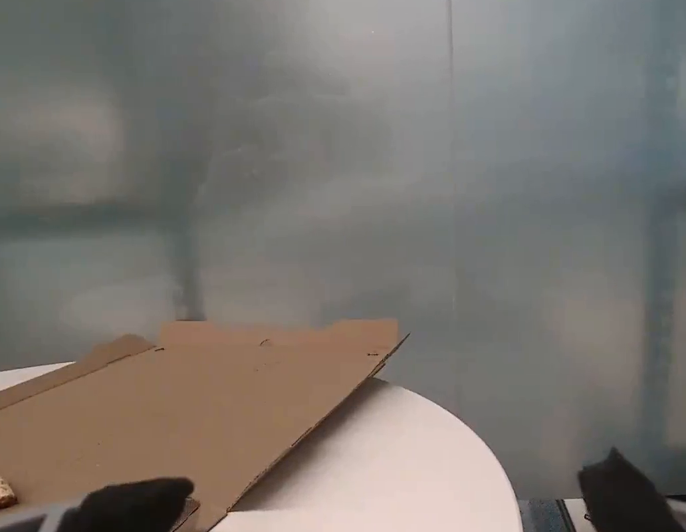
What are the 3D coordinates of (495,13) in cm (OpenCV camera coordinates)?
(21.3, -36.2, 91.2)

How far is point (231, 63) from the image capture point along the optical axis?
980 mm

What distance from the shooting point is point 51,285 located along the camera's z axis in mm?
1077

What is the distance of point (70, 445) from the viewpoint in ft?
2.089

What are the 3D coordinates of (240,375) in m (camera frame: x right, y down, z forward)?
(-0.132, 0.135, 0.813)

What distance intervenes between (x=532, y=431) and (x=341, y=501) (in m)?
0.589

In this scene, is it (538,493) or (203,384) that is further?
(538,493)

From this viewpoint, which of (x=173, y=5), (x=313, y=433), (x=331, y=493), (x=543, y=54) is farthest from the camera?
(x=173, y=5)

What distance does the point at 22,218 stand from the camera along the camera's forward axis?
1.064m

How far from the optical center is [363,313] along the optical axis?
1006mm

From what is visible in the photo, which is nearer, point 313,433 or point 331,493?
point 331,493

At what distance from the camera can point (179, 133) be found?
1008 mm

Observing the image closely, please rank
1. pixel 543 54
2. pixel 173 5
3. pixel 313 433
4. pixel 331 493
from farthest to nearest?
pixel 173 5
pixel 543 54
pixel 313 433
pixel 331 493

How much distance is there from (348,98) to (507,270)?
1.139ft

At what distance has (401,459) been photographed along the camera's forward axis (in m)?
0.565

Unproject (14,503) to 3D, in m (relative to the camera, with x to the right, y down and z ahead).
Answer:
(-0.278, 0.196, 0.519)

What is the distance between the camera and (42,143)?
104.0 centimetres

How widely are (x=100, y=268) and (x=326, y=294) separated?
37.5 centimetres

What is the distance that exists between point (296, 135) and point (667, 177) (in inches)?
21.72

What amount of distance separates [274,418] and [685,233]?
2.191ft

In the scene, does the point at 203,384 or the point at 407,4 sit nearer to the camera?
the point at 203,384

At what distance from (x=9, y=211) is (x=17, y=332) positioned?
0.679 ft

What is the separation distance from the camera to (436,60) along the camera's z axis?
934mm
